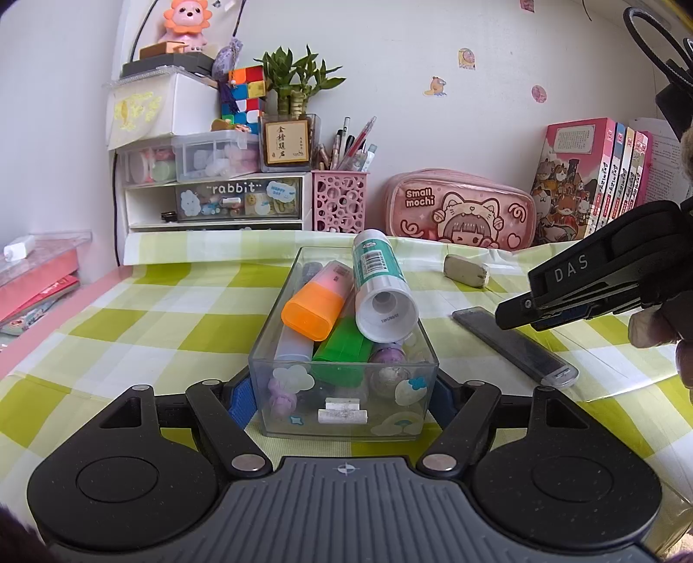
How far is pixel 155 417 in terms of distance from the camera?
0.233 feet

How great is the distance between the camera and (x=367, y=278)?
0.16 m

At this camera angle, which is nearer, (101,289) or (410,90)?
(101,289)

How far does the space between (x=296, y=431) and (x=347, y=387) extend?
0.109 ft

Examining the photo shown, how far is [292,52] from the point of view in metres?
0.38

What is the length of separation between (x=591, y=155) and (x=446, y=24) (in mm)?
299

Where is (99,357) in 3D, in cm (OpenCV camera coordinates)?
(-16.7, 4.4, 17.0)

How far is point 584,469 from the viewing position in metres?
0.05

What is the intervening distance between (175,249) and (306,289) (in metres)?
0.21

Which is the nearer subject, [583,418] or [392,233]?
[583,418]

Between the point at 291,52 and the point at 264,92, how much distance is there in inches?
2.77

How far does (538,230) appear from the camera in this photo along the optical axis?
43.6 centimetres

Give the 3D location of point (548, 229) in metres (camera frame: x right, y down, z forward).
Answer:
(0.304, -0.093, 0.410)

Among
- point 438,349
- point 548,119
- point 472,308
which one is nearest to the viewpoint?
point 438,349

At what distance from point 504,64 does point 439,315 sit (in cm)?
45.2

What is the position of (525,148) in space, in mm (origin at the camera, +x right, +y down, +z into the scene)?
(300, -239, 439)

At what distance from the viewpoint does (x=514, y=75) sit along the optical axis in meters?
0.39

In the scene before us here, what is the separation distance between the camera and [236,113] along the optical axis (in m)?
0.37

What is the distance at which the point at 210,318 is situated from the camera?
0.763 ft

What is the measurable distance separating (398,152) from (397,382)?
16.41 inches

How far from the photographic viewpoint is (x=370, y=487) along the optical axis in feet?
0.18

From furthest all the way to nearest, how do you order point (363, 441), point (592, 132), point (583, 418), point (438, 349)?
point (592, 132) > point (438, 349) > point (363, 441) > point (583, 418)

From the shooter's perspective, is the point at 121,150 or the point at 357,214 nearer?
the point at 121,150
